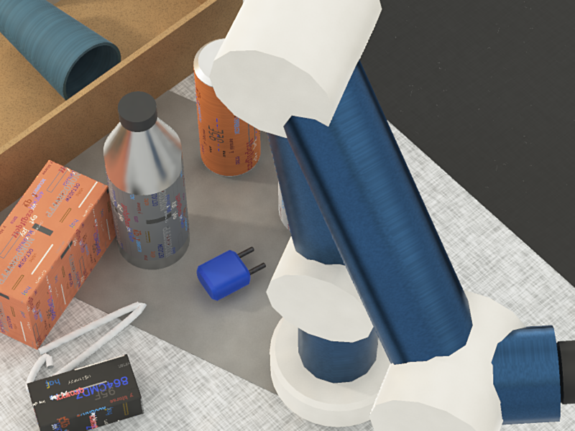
Can you measure the plug at <226, 274> to the spot at pixel <42, 24>?
Options: 0.57 metres | 0.29 metres | 1.13 metres
0.29 metres

Can you measure the bottle at <146, 185> to the box at <50, 250>?
Options: 0.07 metres | 0.10 metres
0.10 metres

Can you measure the spot at pixel <223, 249> to the spot at pixel <518, 398>?
Options: 0.12 metres | 0.29 metres | 0.44 metres | 0.19 metres
0.44 metres

Can you measure the spot at pixel <121, 235> to the spot at pixel <430, 188>?
Options: 0.51 metres | 0.28 metres
0.28 metres

Can you measure the spot at pixel <216, 184> to the spot at pixel <435, 341>?
Options: 0.23 metres | 0.46 metres | 0.05 metres | 0.11 metres
0.46 metres

Camera distance of the spot at pixel <216, 184>?
Options: 1.63 metres | 3.16 metres
1.63 metres

